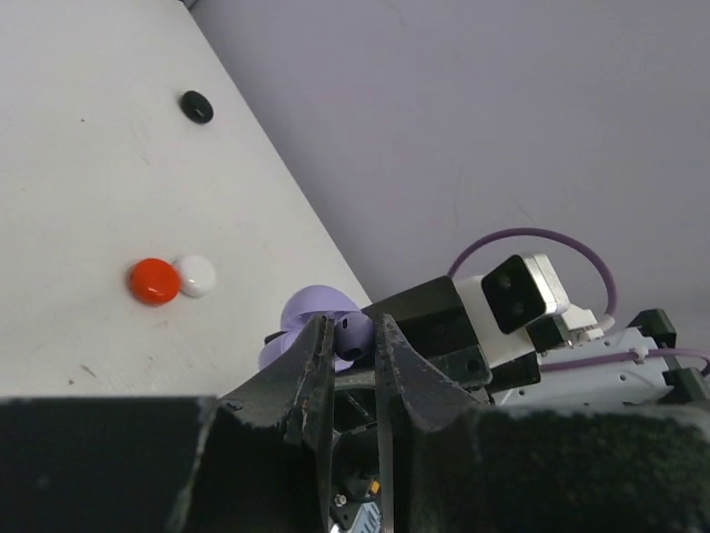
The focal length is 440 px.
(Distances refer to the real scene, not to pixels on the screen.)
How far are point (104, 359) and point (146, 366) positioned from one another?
0.126 ft

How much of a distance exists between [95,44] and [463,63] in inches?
19.92

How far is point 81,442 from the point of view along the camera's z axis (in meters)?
0.03

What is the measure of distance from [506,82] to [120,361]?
62.9 centimetres

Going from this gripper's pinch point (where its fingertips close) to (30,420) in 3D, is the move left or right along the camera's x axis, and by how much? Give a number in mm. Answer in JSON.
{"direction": "left", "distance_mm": 25}

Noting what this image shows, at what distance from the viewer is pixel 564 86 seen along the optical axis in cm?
62.6

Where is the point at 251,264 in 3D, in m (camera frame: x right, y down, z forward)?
(-0.138, -0.008, 0.578)

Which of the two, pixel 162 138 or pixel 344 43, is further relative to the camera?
pixel 344 43

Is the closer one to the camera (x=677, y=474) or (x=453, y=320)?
(x=677, y=474)

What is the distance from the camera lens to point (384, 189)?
0.77m

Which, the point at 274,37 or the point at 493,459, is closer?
the point at 493,459

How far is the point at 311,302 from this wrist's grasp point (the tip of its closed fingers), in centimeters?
5.1

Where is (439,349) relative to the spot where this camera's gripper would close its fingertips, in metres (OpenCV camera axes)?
(0.050, 0.028, 0.109)

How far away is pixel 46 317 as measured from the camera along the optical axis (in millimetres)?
350

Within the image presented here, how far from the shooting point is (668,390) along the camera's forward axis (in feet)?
1.27

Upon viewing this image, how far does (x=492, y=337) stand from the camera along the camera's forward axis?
0.27 meters

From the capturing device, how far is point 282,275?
624 mm

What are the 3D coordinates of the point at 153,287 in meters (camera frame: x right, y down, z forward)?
(-0.196, 0.016, 0.421)

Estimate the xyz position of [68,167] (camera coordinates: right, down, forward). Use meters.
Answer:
(-0.285, -0.103, 0.426)

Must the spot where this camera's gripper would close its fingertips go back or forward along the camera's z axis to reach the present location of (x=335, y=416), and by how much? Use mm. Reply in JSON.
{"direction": "forward", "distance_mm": 96}

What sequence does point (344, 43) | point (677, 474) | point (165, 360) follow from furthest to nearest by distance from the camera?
point (344, 43)
point (165, 360)
point (677, 474)

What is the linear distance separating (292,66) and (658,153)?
0.59m

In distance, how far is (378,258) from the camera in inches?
32.03

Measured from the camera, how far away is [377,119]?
73.4cm

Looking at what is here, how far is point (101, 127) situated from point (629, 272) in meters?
0.76

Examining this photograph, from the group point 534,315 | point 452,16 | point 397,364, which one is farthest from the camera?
point 452,16
